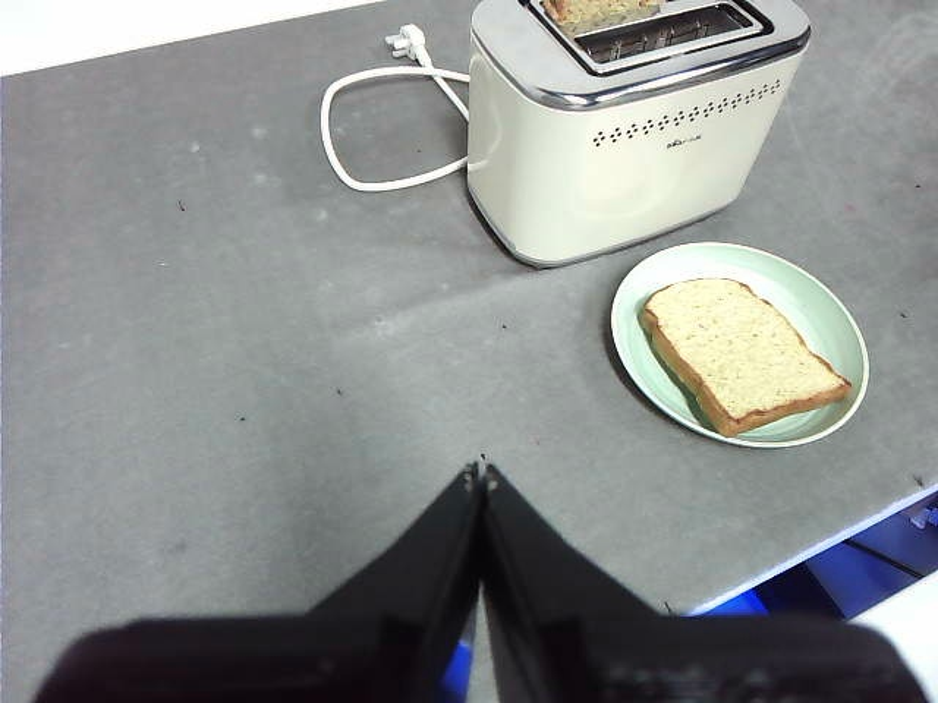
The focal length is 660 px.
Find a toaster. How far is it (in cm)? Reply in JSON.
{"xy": [613, 135], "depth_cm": 47.2}
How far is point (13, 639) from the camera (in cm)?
40.9
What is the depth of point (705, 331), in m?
0.524
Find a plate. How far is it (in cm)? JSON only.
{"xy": [802, 299], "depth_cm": 56.2}
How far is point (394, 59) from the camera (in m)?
0.772
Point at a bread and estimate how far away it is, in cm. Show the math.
Pixel: (751, 372)
Opposite edges: (667, 287), (790, 414)
Span in pixels = sqrt((790 - 667)^2 + (414 - 287)^2) = 177 px
Real span ≈ 13.7 cm
Depth = focal length * real span / span in pixels = 660 * 13.7 / 177 = 51.1 cm
